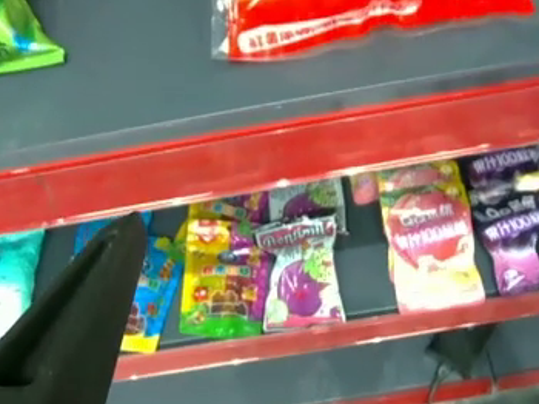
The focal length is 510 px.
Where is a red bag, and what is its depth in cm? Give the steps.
Pixel: (293, 10)
Edge pixels: (220, 14), (530, 14)
Size in the image = 530 - 220 = 310 px
Physical size ≈ 18.1 cm
Depth = focal length * physical size / size in the image = 510 * 18.1 / 310 = 29.8 cm
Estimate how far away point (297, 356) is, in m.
1.036
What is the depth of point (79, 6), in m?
0.335
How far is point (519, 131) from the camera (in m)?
0.294
